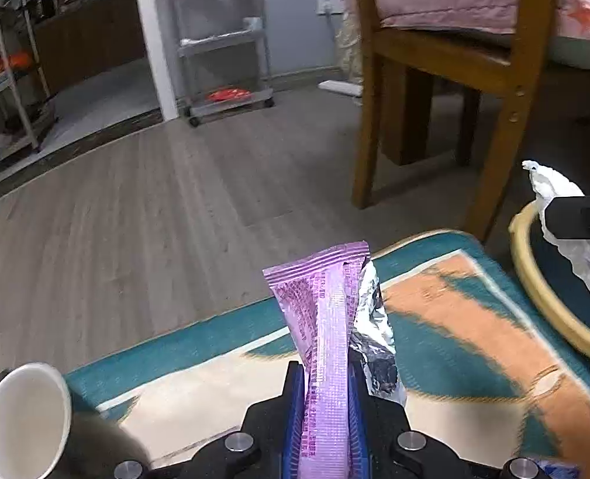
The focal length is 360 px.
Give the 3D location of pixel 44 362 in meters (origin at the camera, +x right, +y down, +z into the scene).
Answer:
(-0.515, 0.224, 0.569)

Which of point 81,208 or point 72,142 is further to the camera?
point 72,142

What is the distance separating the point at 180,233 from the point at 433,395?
2.295 ft

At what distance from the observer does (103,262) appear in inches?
30.55

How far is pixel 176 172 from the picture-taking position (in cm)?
105.2

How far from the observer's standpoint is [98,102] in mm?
2004

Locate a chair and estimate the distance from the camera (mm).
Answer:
(453, 51), 432 mm

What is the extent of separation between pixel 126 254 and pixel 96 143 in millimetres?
920

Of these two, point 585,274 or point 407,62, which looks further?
point 407,62

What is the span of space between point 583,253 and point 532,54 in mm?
337

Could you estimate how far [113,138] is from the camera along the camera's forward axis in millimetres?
1396

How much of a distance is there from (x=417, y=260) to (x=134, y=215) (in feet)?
2.60

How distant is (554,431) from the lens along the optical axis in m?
0.20

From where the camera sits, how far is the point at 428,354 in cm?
27.4

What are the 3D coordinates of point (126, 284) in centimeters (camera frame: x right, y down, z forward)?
(-36.4, 8.7, 71.0)

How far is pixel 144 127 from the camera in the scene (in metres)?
1.43

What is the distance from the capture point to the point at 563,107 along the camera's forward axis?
0.39 metres

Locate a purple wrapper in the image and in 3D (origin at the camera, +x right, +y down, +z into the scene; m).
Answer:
[323, 372], at (0.009, 0.041, 0.106)

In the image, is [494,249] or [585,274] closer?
[585,274]

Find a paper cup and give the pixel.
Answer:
(26, 424)
